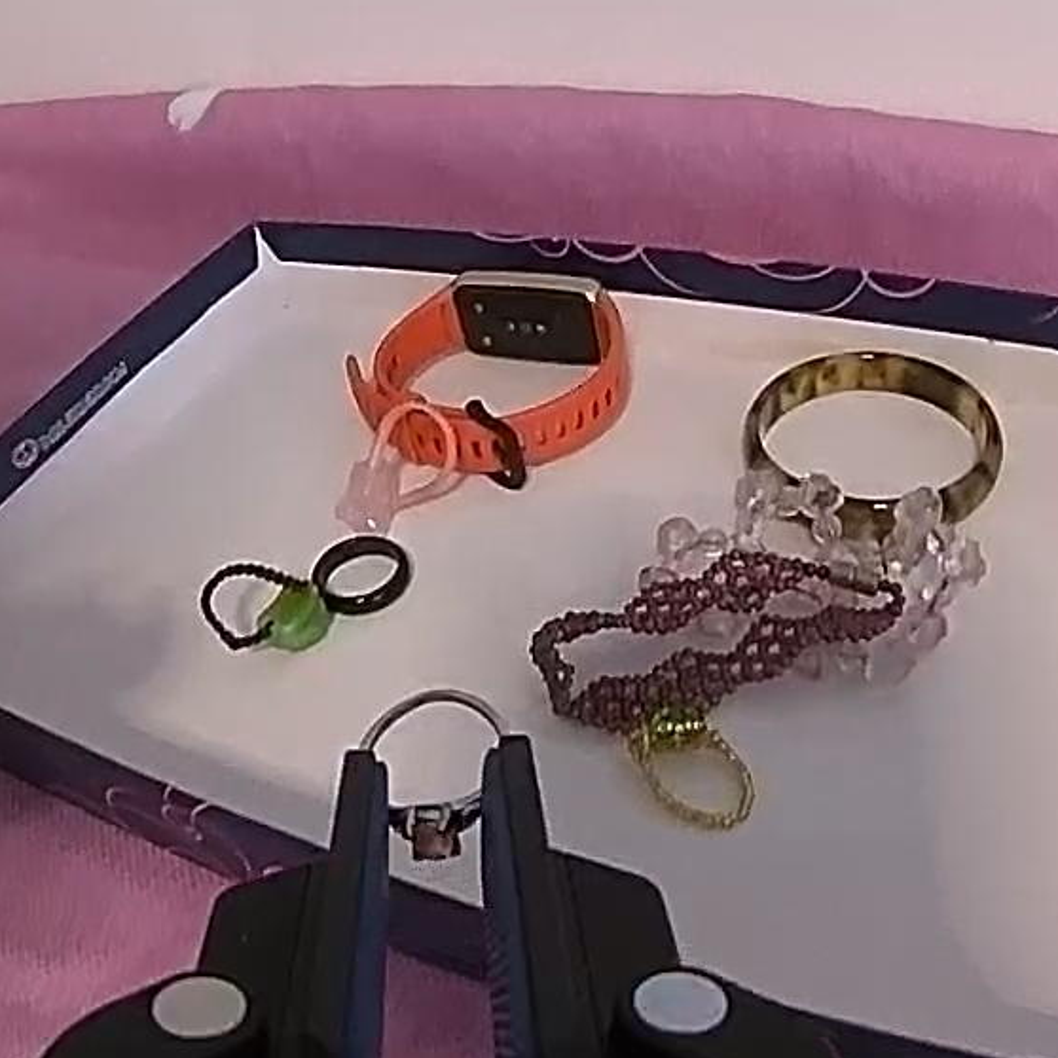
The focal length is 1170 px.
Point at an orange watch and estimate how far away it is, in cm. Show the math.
Pixel: (550, 321)
Edges: (393, 440), (615, 305)
Apparent span = √((615 − 393)² + (440 − 305)²) = 260 px
Actual span ≈ 6.8 cm
Distance = focal length × actual span ÷ apparent span = 1170 × 6.8 ÷ 260 = 30.6 cm
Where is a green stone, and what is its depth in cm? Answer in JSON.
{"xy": [298, 620], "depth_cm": 24.7}
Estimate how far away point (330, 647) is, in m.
0.249
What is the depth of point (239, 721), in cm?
23.8
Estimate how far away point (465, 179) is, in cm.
38.6
